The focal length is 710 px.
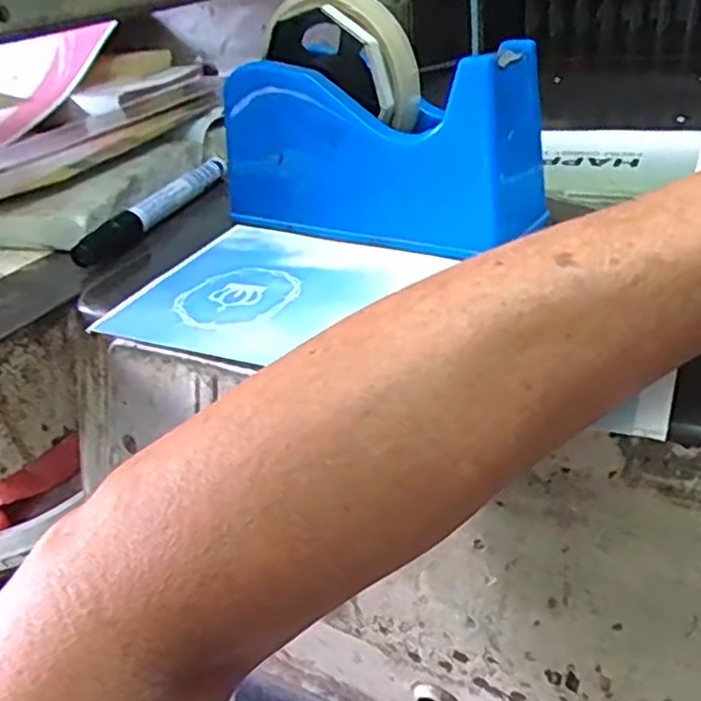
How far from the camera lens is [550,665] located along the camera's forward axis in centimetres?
24.5

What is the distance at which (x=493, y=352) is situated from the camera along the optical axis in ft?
0.602

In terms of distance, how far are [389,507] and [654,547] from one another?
0.319 feet

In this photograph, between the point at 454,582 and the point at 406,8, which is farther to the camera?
the point at 406,8

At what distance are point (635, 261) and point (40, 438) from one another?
0.274 metres

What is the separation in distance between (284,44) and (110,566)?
0.893 feet

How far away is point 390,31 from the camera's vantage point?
328 mm

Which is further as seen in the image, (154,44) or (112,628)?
(154,44)

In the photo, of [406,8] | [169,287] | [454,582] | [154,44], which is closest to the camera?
[454,582]

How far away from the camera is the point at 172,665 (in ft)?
0.560

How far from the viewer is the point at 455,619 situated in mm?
260

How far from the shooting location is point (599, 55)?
33.63 inches

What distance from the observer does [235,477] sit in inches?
6.89

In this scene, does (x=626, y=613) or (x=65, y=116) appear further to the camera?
(x=65, y=116)

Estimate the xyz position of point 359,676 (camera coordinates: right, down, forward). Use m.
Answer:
(0.004, 0.156, 0.342)

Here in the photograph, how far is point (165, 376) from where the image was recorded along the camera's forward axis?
0.304 meters

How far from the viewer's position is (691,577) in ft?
0.711

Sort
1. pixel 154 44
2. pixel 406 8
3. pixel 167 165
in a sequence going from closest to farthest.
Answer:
pixel 167 165 < pixel 406 8 < pixel 154 44

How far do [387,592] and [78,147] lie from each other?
364mm

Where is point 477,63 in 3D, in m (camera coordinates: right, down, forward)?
(0.050, -0.113, 0.281)

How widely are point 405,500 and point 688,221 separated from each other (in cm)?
10.8

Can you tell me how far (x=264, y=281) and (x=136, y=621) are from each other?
18.4 cm

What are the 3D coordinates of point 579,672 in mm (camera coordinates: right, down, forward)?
(77, 109, 241)
